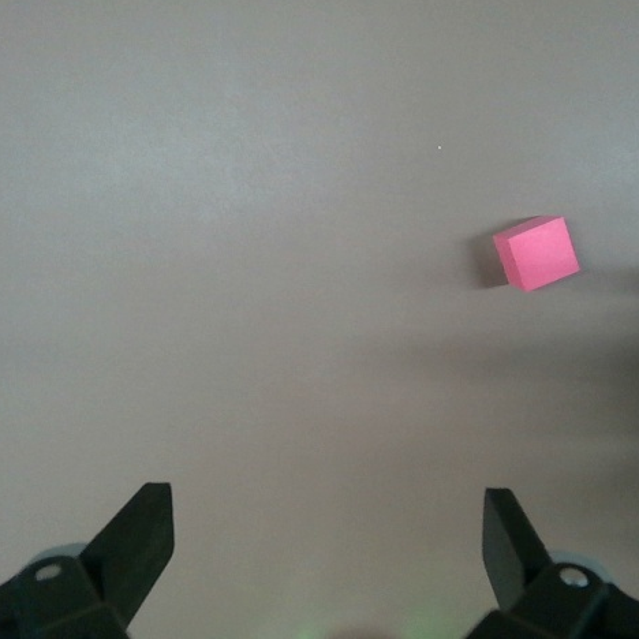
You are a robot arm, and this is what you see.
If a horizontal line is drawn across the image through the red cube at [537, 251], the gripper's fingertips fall below it.
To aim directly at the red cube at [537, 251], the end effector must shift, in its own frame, up.
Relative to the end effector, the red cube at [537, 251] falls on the right.
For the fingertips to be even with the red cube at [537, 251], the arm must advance 381 mm.
